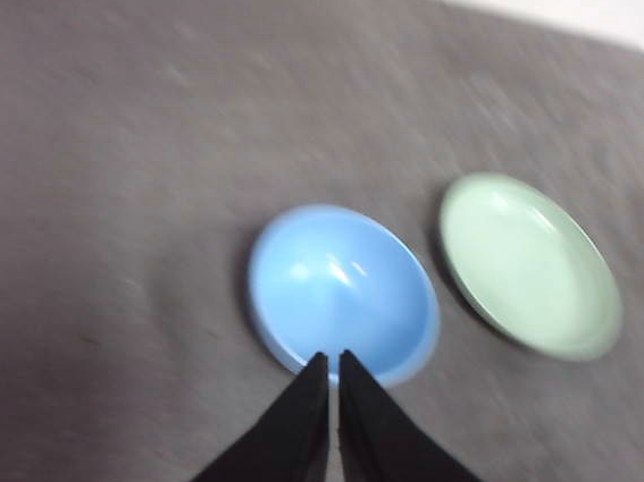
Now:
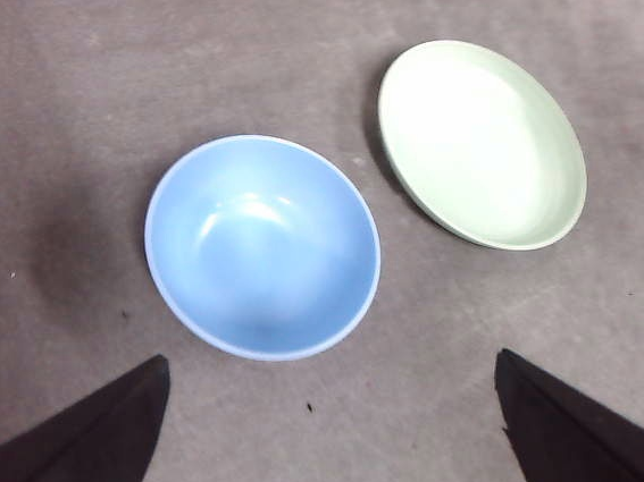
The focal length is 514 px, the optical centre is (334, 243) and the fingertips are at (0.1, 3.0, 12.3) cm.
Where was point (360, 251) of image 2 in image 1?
[416, 318]
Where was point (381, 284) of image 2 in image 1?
[426, 359]
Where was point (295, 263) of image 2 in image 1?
[359, 322]
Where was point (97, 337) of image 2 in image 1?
[189, 346]
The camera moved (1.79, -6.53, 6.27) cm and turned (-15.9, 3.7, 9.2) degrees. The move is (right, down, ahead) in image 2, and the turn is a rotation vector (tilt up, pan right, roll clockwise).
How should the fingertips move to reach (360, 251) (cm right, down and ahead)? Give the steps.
Match in image 1: (416, 318)
Lens distortion: small
Corrected for the turn = (416, 318) rotated by (15.9, -3.7, -9.2) degrees = (382, 164)
Parallax in y = 164 - 251 = -87 px
Pixels from centre = 164 - 243 = -79 px
Depth = (focal length · move down - pixels from centre · move ahead) / parallax = (514 · (-6.53) - (-79) · 6.27) / (-87) = (-3356.42 - (-495.33)) / (-87) = -2861.09 / (-87) = 32.9 cm
Right of the camera = (x - centre x) · depth / focal length = (360 - 334) · 32.9 / 514 = 1.7 cm
Down from the camera = (y - centre y) · depth / focal length = (251 - 243) · 32.9 / 514 = 0.5 cm
Offset = (right, down, depth) - fingertips = (1.7, 0.5, 32.9) - (0.1, 3.0, 12.3) = (1.6, -2.5, 20.6) cm
Is that point where the fingertips would close? no
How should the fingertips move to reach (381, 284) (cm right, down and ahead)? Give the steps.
Match in image 1: (426, 359)
Lens distortion: small
Corrected for the turn = (426, 359) rotated by (15.9, -3.7, -9.2) degrees = (396, 202)
Parallax in y = 202 - 284 = -82 px
Pixels from centre = 202 - 243 = -41 px
Depth = (focal length · move down - pixels from centre · move ahead) / parallax = (514 · (-6.53) - (-41) · 6.27) / (-82) = (-3356.42 - (-257.07)) / (-82) = -3099.35 / (-82) = 37.8 cm
Right of the camera = (x - centre x) · depth / focal length = (381 - 334) · 37.8 / 514 = 3.5 cm
Down from the camera = (y - centre y) · depth / focal length = (284 - 243) · 37.8 / 514 = 3.0 cm
Offset = (right, down, depth) - fingertips = (3.5, 3.0, 37.8) - (0.1, 3.0, 12.3) = (3.4, 0.0, 25.5) cm
Is that point where the fingertips would close? no
